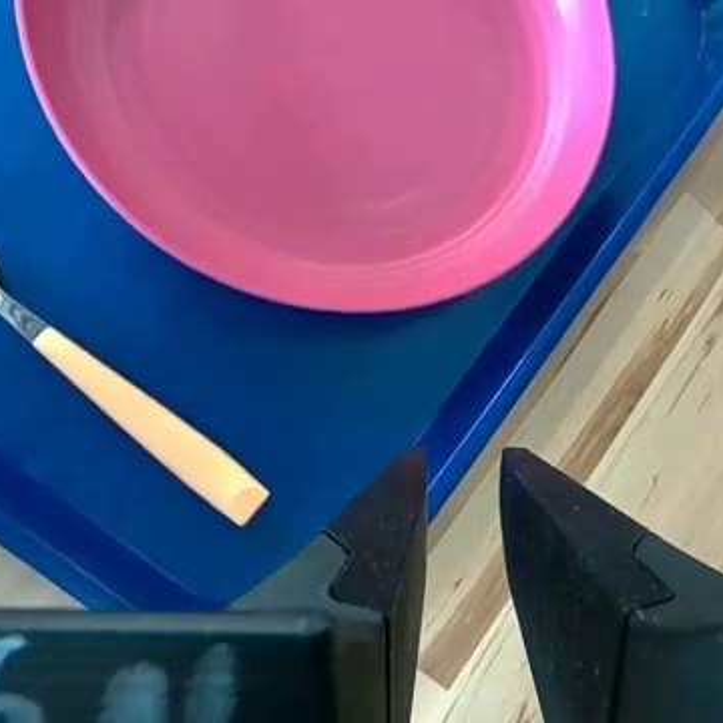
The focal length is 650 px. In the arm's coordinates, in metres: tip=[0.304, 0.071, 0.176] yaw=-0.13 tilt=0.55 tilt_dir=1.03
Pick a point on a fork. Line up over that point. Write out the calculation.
Fork: pixel (45, 344)
Going straight down, the gripper lands at: (334, 473)
Gap right in the image ~ -0.117 m
Gap up in the image ~ 0.050 m
Image right, in the arm's axes = (cos(yaw), sin(yaw)) = (cos(-0.13), sin(-0.13)) = (0.992, -0.130)
Image up, in the arm's axes = (-sin(yaw), cos(yaw)) = (0.130, 0.992)
Move = gap right * image right + gap up * image up = -0.117 * (0.992, -0.130) + 0.050 * (0.130, 0.992) = (-0.110, 0.065) m
Goal = tip + move = (0.304, 0.071) + (-0.110, 0.065) = (0.194, 0.136) m
Distance to move = sqrt((-0.110)**2 + 0.065**2) = 0.128 m
Lined up to begin with (within 0.02 m)? 0.128 >= 0.02, so no
